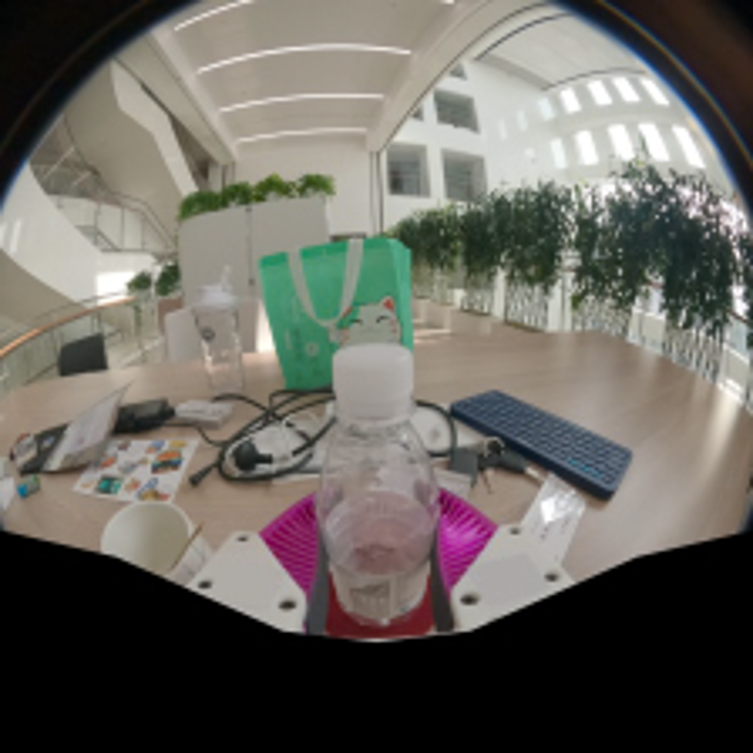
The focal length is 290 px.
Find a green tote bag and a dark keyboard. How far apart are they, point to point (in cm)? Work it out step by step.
Green tote bag: at (324, 300), depth ≈ 45.6 cm
Dark keyboard: at (579, 455), depth ≈ 27.6 cm
Gap across the image ≈ 38.9 cm
Depth gap = 45.6 − 27.6 = 18.0 cm
Total distance = √(gap across the image² + depth gap²) = √(38.9² + 18.0²) = 42.9 cm
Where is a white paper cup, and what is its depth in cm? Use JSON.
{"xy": [169, 526], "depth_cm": 14.5}
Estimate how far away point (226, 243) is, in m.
2.252
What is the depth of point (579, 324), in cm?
208.5
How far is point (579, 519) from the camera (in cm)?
19.7
